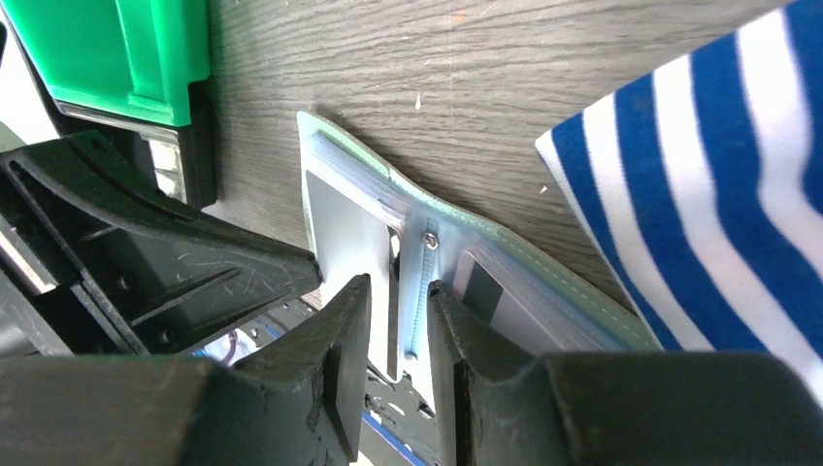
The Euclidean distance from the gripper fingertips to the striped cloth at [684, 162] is 9.6 centimetres.
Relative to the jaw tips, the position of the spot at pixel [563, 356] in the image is lower.
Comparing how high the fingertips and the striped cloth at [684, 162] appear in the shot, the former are lower.
